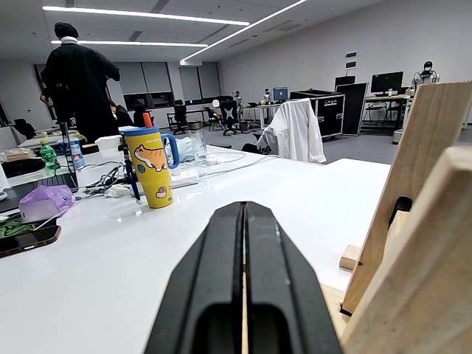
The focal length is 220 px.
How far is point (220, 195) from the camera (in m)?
0.645
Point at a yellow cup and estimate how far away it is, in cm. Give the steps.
Pixel: (144, 143)
Opposite edges: (146, 128), (170, 204)
Size in the image = √((170 - 146)² + (204 - 128)²) = 80 px
True size ≈ 20.6 cm
Distance from the camera = focal length × true size / size in the image = 220 × 20.6 / 80 = 56.6 cm
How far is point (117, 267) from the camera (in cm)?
39.1
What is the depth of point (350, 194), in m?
0.560
